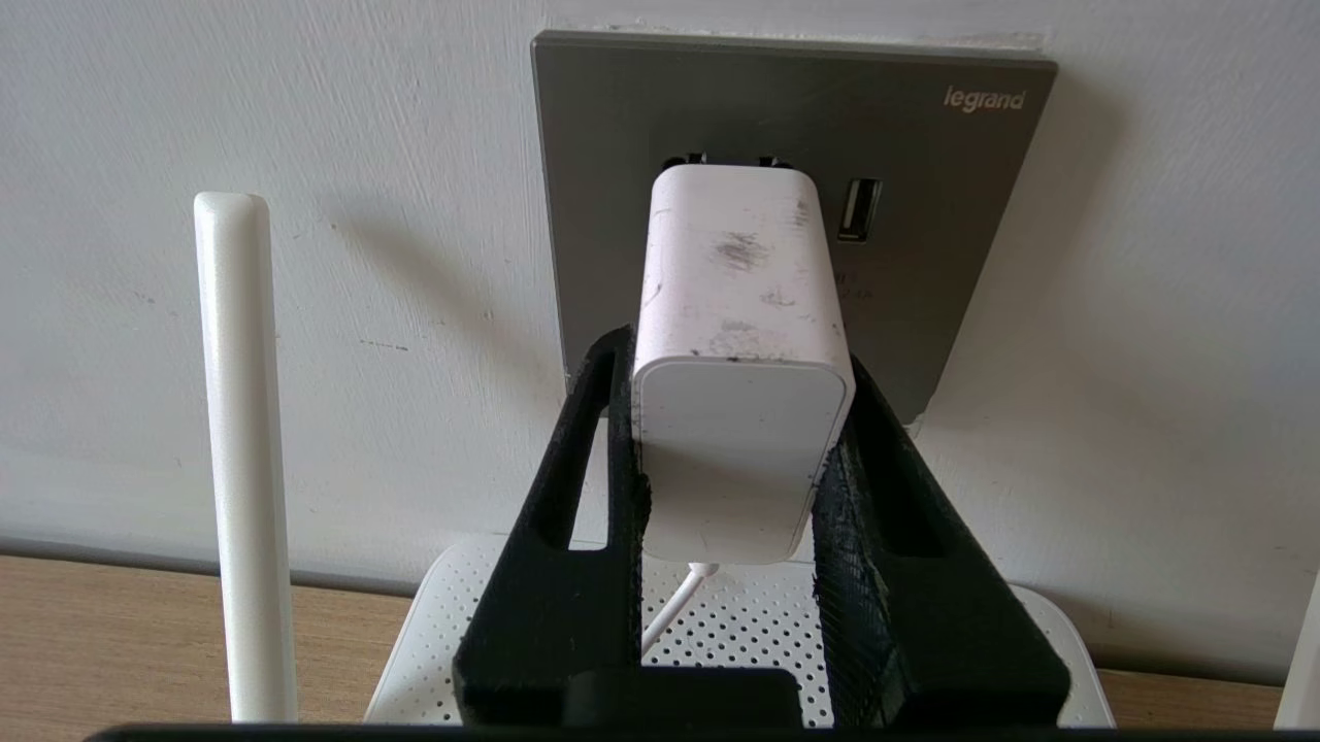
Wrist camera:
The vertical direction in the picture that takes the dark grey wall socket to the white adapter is down.
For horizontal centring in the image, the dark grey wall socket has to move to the left.
